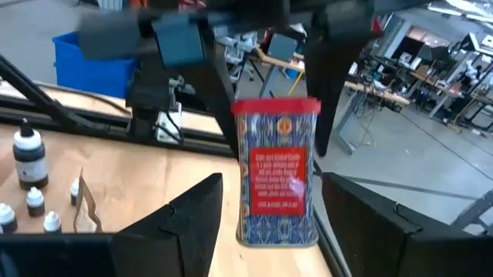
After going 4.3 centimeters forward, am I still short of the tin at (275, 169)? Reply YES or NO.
NO.
